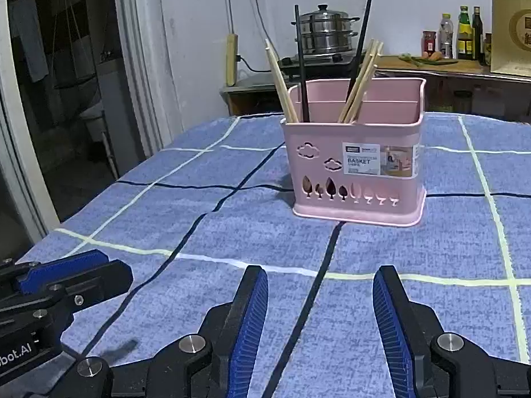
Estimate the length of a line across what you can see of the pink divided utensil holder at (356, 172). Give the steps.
True size ≈ 13.8 cm
Edge pixels: (288, 153), (419, 151)
Size in the image = √((419 − 288)² + (153 − 151)²) = 131 px
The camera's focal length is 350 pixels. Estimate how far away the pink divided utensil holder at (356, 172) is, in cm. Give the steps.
Depth = focal length × true size / size in the image = 350 × 13.8 / 131 = 36.9 cm
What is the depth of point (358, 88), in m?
0.35
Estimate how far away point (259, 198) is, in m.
0.44
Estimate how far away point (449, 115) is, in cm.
66.1
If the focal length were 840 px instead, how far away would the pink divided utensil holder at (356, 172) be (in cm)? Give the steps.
Depth = focal length × true size / size in the image = 840 × 13.8 / 131 = 88.5 cm
